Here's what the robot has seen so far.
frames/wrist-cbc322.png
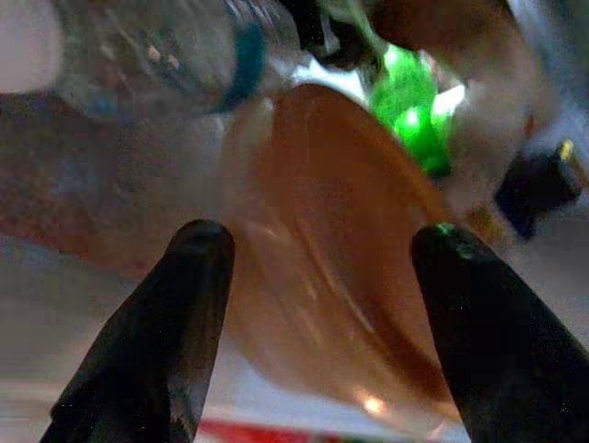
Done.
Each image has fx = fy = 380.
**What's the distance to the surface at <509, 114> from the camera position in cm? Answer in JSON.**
{"answer_cm": 34.1}

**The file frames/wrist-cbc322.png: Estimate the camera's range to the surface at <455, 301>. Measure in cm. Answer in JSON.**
{"answer_cm": 7.7}

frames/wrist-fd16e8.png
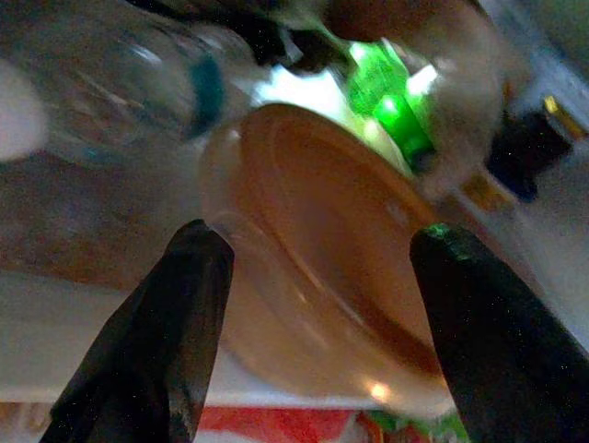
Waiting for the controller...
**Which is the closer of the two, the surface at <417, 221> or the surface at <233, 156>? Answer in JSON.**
{"answer": "surface at <233, 156>"}

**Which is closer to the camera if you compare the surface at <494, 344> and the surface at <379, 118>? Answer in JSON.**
{"answer": "surface at <494, 344>"}

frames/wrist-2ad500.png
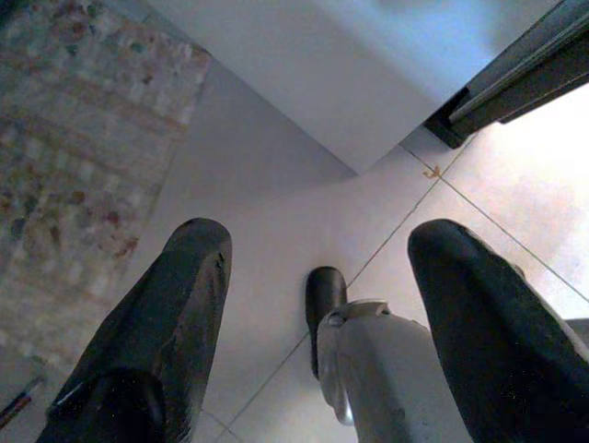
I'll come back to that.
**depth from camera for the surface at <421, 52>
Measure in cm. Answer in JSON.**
{"answer_cm": 20.4}

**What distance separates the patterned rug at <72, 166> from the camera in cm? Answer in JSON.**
{"answer_cm": 65.2}

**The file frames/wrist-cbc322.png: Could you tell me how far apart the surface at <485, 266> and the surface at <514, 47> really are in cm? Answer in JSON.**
{"answer_cm": 26.0}

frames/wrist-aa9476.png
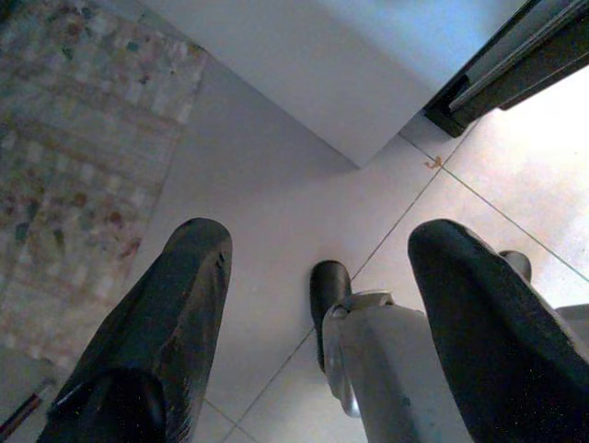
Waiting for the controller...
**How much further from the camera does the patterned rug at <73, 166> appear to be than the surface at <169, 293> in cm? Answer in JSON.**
{"answer_cm": 58.8}

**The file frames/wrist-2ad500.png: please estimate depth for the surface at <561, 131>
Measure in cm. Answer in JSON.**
{"answer_cm": 62.6}

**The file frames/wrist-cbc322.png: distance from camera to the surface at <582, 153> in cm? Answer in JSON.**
{"answer_cm": 38.2}

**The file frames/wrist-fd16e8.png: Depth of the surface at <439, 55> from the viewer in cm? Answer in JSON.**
{"answer_cm": 32.3}

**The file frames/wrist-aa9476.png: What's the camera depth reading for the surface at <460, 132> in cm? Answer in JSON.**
{"answer_cm": 59.6}

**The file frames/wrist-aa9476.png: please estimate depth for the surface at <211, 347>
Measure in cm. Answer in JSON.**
{"answer_cm": 8.2}

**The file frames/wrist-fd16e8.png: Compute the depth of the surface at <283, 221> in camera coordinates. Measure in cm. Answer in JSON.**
{"answer_cm": 10.2}

